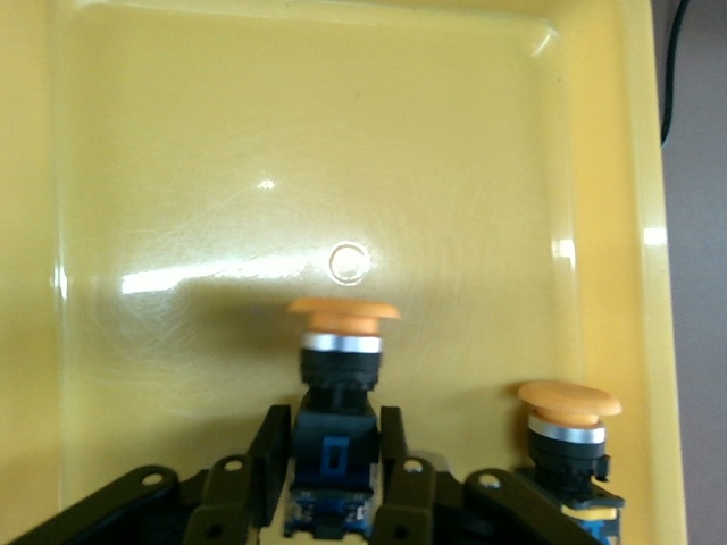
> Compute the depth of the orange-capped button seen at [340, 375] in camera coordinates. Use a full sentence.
The distance from the camera to the orange-capped button seen at [340, 375] is 14.5 centimetres.
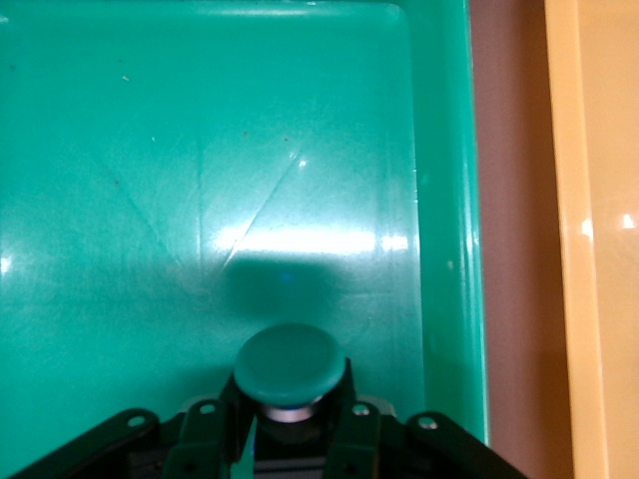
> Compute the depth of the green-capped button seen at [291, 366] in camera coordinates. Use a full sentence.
The distance from the camera to the green-capped button seen at [291, 366] is 13.0 centimetres.
